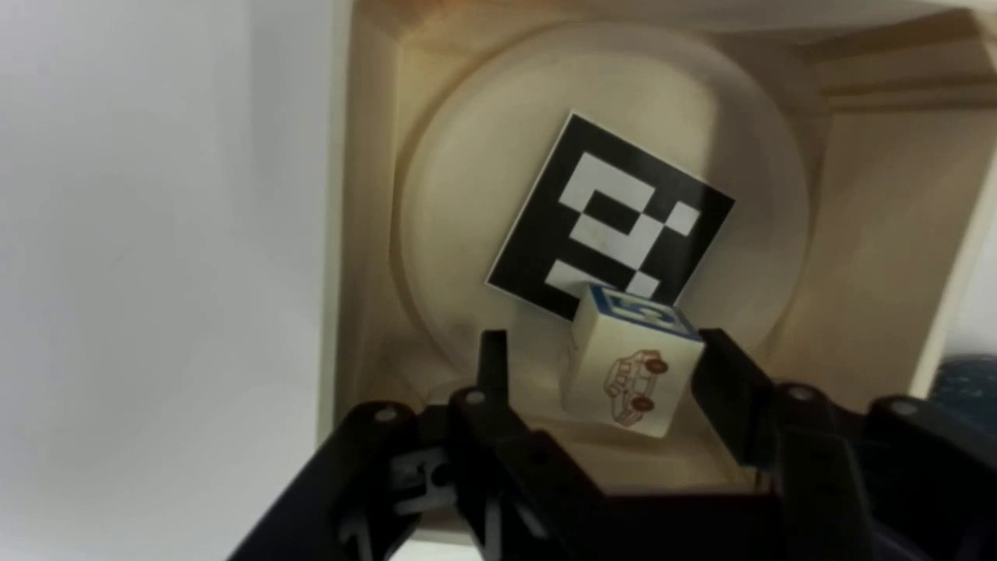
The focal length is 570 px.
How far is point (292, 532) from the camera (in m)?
0.09
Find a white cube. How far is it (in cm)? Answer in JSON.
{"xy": [635, 374], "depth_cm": 14.0}
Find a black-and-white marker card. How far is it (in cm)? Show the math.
Pixel: (607, 222)
Edges: (569, 318), (653, 156)
Size in the image = sqrt((653 - 569)^2 + (318 - 156)^2) = 182 px
Physical size ≈ 5.1 cm
Distance = focal length * physical size / size in the image = 570 * 5.1 / 182 = 16.0 cm
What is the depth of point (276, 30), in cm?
15.2
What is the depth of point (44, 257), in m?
0.17
